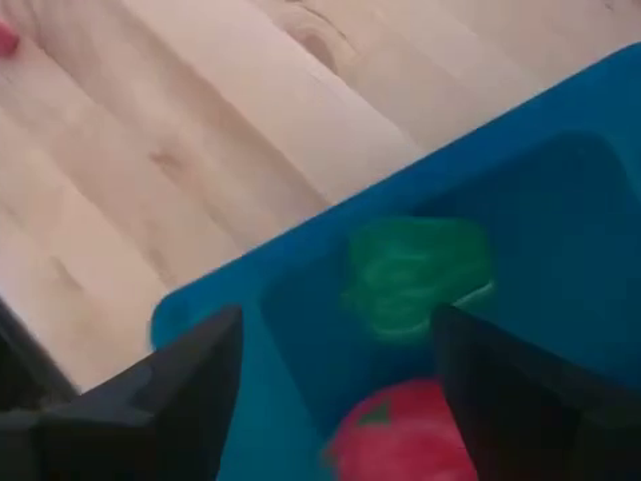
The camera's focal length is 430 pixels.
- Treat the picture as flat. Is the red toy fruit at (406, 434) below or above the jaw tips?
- In the picture, the red toy fruit at (406, 434) is below the jaw tips.
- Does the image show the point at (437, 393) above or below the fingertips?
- The point at (437, 393) appears below the fingertips in the image.
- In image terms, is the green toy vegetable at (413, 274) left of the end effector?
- Nope.
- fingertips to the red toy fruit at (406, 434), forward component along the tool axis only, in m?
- 0.028 m ahead.
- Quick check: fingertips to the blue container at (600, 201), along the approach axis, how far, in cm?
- 6.2 cm.
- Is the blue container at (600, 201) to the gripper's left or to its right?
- Right, that's it.
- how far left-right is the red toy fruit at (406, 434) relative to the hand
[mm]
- Probably 28 mm to the right.
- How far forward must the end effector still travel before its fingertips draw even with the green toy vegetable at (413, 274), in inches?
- Around 2.1 in forward.
